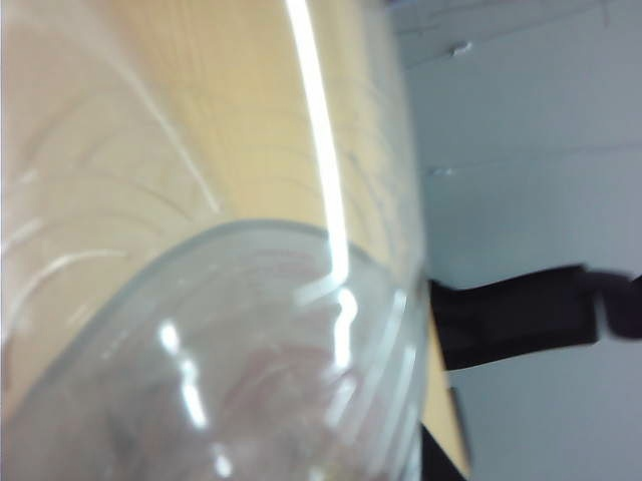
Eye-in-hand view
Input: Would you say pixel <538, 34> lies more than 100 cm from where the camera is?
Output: Yes
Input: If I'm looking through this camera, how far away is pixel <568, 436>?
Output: 164 cm
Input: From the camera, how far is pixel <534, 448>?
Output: 171 cm
